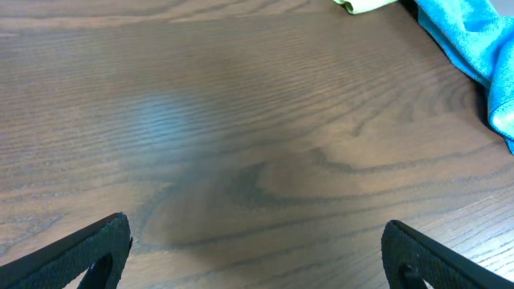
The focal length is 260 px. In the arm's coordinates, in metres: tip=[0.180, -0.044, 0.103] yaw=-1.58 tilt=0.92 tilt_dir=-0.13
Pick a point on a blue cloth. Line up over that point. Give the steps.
Blue cloth: at (474, 47)
Going straight down, the gripper lands at: (231, 260)
Offset right in the picture ≈ 0.282 m
Offset up in the picture ≈ 0.240 m
Picture right, in the arm's axes = (cos(yaw), sin(yaw)) = (cos(-1.58), sin(-1.58)) = (-0.009, -1.000)
Picture up, in the arm's axes = (-sin(yaw), cos(yaw)) = (1.000, -0.009)
Move = offset right × picture right + offset up × picture up = 0.282 × (-0.009, -1.000) + 0.240 × (1.000, -0.009) = (0.237, -0.284) m
Target = tip + move = (0.180, -0.044) + (0.237, -0.284) = (0.417, -0.328) m
Distance to move = √(0.237² + (-0.284)²) = 0.370 m
Already lined up (within 0.02 m)? 0.370 ≥ 0.02, so no
